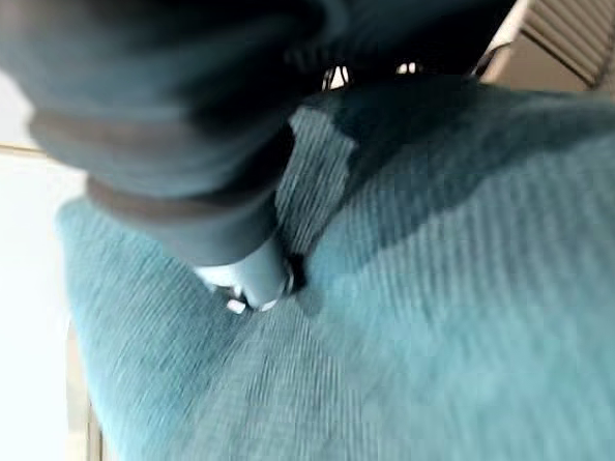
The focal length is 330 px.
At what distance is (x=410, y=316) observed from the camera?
8.4 centimetres

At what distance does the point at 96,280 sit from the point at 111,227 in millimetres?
17

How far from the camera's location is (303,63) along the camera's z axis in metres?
0.076

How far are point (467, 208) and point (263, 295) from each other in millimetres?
57

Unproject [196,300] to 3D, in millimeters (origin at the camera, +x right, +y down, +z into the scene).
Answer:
(-34, 21, 97)

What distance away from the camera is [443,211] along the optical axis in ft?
0.258

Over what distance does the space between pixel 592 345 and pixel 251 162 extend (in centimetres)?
7.9

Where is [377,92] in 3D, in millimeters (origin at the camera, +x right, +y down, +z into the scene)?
(19, -38, 93)

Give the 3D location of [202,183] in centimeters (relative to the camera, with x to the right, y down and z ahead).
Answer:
(-2.4, -1.1, 7.5)

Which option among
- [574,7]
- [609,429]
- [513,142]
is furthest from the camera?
[574,7]

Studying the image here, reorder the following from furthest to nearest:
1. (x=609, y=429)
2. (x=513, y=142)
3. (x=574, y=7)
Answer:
(x=574, y=7) → (x=513, y=142) → (x=609, y=429)

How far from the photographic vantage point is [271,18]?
0.203 feet

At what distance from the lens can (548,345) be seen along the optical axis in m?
0.070

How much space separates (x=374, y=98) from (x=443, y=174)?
0.030 m

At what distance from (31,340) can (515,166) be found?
938mm

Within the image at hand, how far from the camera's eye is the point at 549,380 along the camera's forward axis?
0.228 ft

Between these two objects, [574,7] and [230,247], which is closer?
[230,247]

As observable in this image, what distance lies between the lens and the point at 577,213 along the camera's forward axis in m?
0.065

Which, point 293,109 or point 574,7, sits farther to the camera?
point 574,7

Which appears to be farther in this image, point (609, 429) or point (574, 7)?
point (574, 7)

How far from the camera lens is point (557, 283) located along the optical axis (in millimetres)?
65

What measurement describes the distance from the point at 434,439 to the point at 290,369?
3.9 centimetres

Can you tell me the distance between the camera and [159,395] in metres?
0.093
